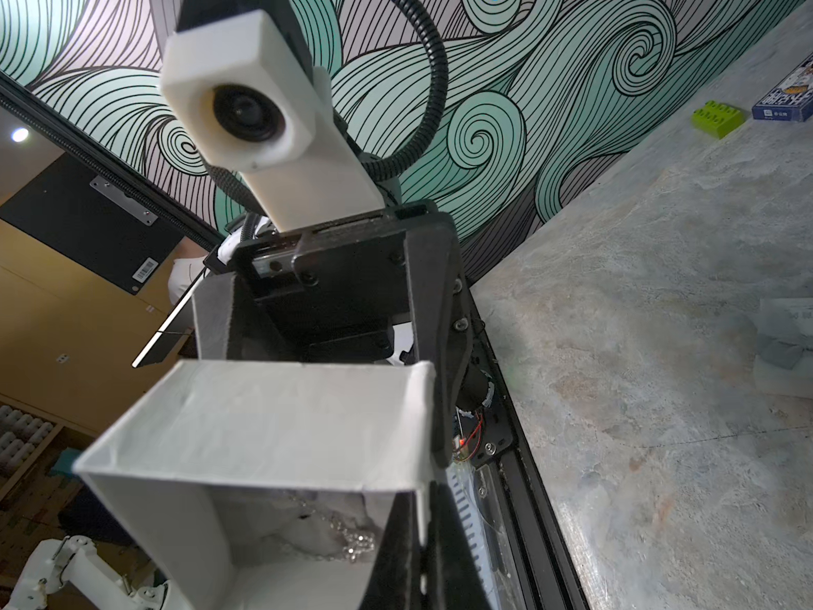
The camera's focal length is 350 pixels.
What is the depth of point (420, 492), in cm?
7.4
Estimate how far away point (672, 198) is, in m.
0.504
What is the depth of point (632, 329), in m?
0.433
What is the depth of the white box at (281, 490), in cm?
7.9
